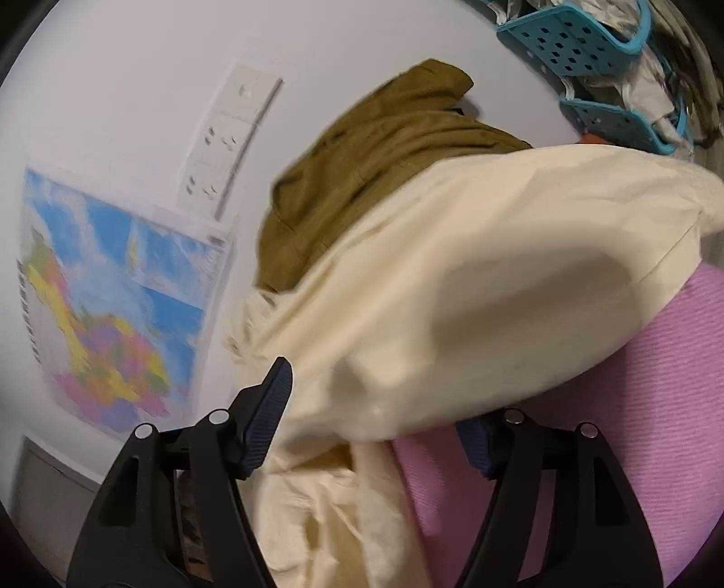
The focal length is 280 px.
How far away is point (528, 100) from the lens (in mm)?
368

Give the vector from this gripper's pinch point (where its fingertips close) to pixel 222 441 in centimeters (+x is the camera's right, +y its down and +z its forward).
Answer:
(-4.4, 0.8, -6.0)

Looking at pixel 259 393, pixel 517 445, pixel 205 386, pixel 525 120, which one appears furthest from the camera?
pixel 205 386

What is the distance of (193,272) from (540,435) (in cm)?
55.7

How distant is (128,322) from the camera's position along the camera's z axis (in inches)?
18.26

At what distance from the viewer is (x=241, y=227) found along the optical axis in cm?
45.8

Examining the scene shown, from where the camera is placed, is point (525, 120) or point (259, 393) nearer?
point (259, 393)

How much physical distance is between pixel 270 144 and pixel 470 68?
1.252 feet

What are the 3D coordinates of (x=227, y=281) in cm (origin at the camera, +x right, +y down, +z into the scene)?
(-25.3, -2.7, 48.0)

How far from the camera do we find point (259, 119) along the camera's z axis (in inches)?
15.92

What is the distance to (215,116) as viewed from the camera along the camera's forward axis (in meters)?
0.386

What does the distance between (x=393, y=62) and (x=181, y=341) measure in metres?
0.709

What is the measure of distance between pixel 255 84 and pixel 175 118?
17.2cm

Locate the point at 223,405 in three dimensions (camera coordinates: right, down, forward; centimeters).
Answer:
(-31.8, 25.0, 54.7)

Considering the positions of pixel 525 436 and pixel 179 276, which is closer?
pixel 525 436

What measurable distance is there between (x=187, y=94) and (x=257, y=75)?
148mm

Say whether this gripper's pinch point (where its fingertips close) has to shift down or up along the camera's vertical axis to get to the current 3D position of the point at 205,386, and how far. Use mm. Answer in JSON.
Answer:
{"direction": "down", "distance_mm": 167}

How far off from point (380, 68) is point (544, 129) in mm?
339

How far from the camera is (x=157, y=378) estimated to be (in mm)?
510

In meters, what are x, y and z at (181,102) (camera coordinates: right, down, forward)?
(-0.355, -0.376, 0.360)

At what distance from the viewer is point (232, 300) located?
492 mm

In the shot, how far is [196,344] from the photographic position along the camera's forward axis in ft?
1.652

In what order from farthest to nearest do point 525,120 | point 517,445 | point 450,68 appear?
point 525,120, point 450,68, point 517,445

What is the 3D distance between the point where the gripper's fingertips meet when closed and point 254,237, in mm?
414

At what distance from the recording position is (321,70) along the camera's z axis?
39.2cm

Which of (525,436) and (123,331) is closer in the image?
(525,436)

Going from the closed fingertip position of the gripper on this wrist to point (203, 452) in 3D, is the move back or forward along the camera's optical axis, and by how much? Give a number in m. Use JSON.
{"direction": "back", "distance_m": 0.070}
